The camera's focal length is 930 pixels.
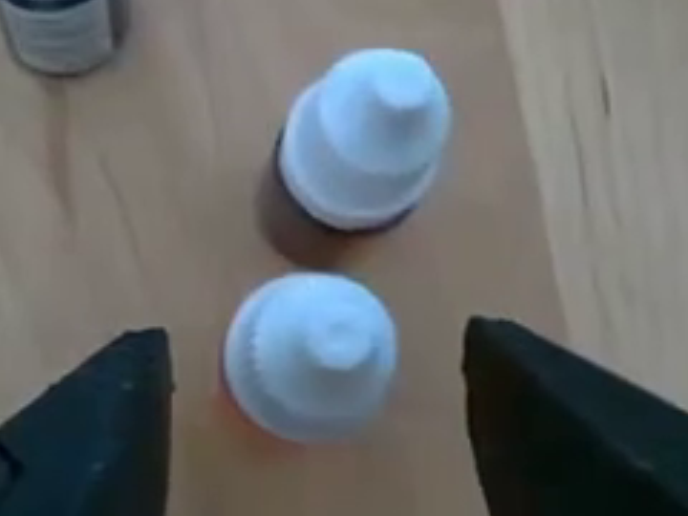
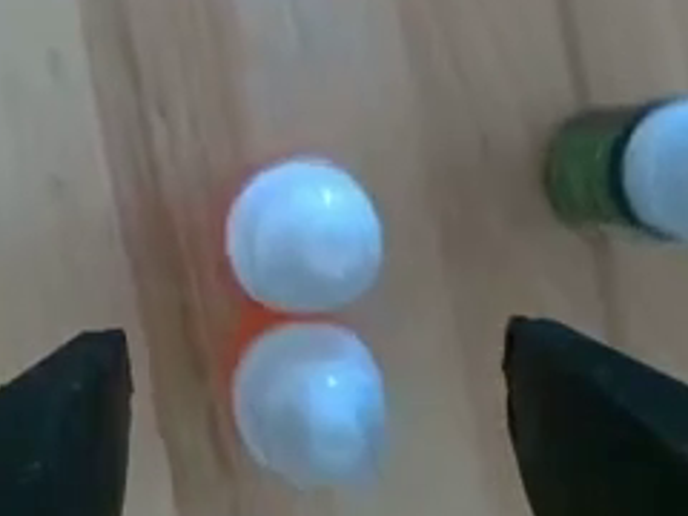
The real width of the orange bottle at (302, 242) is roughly 1.7cm.
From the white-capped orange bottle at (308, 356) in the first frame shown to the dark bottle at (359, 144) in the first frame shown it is 2.9cm.
